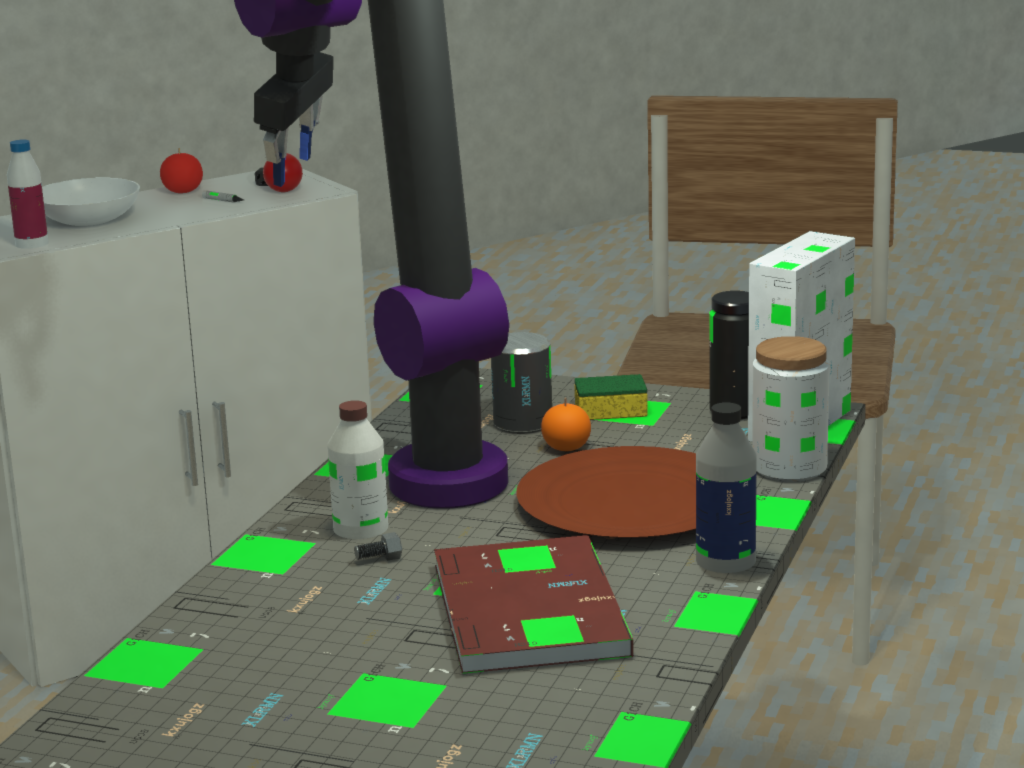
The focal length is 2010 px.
From the camera's viewpoint, is the bolt at pixel (x=382, y=547) closer in than pixel (x=309, y=465)?
A: No
B: Yes
B
Estimate depth: pixel (x=698, y=366).
A: 3.30 m
B: 5.07 m
A
From the camera, how far is the bottle at pixel (x=726, y=495)?
A: 1.09 m
B: 7.34 m
C: 3.88 m
D: 2.05 m
D
